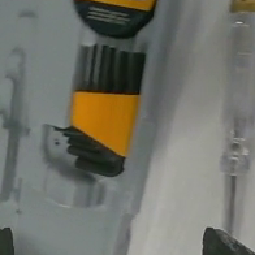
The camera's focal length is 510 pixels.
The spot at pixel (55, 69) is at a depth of twenty-six centimetres.
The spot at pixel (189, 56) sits twenty-four centimetres from the camera.
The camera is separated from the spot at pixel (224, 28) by twenty-four centimetres.
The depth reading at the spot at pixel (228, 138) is twenty-three centimetres.
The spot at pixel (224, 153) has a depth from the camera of twenty-four centimetres.
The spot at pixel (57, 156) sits twenty-seven centimetres from the camera.
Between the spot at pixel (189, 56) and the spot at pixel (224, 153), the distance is five centimetres.
